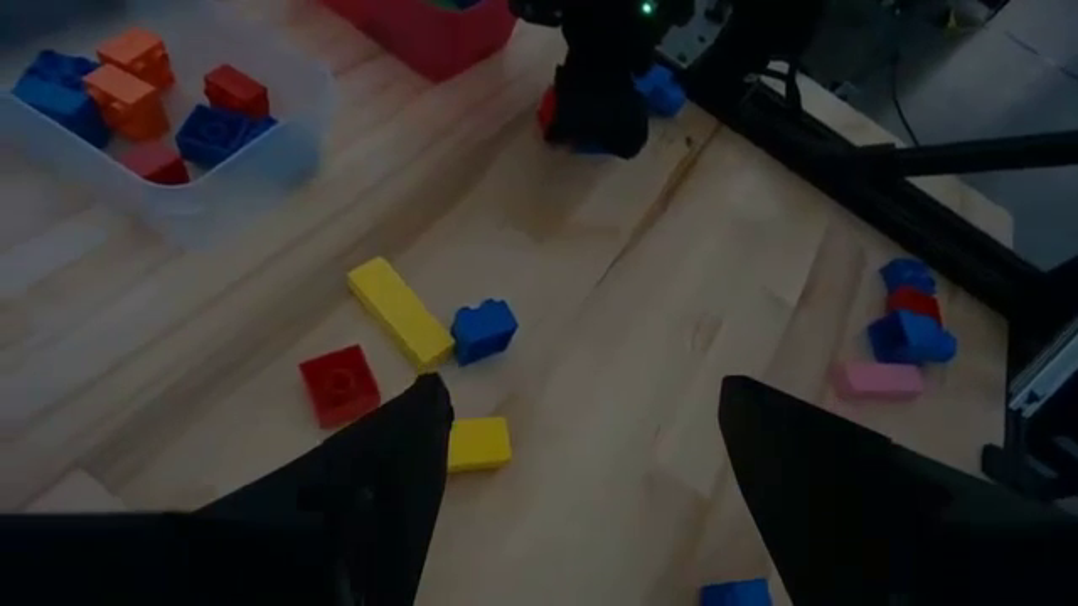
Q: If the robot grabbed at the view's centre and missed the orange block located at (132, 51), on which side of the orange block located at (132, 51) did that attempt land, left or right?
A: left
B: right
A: B: right
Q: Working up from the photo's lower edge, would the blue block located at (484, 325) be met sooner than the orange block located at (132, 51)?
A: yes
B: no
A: A: yes
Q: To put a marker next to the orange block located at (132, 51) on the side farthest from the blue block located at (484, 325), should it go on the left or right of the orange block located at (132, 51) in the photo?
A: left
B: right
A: A: left
